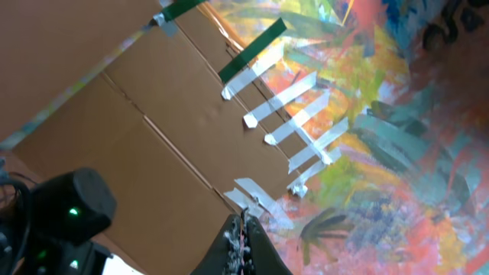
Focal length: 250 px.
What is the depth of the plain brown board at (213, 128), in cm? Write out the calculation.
Physical size ≈ 79.9 cm
Edges: (135, 43), (276, 197)
Size in pixels = √((276 - 135)² + (197 - 43)²) = 209 px
Distance = focal length × physical size / size in pixels = 250 × 79.9 / 209 = 95.6 cm
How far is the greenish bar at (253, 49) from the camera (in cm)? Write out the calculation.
Physical size ≈ 31.9 cm
Edges: (221, 78), (283, 23)
Size in pixels = √((283 - 221)² + (78 - 23)²) = 83 px
Distance = focal length × physical size / size in pixels = 250 × 31.9 / 83 = 96.1 cm
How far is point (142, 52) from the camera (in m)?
0.886
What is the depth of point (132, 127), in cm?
91.9
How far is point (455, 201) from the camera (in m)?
1.165
